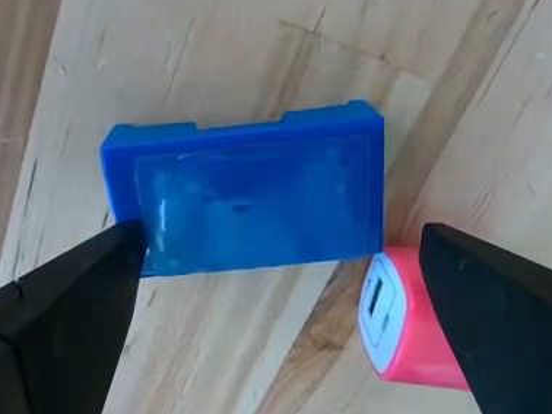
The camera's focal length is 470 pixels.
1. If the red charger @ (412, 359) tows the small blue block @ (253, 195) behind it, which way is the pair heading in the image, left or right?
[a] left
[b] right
b
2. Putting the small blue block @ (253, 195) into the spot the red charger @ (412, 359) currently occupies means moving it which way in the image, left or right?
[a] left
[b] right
b
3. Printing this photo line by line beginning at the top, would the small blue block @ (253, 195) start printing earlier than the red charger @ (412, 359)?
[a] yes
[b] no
a
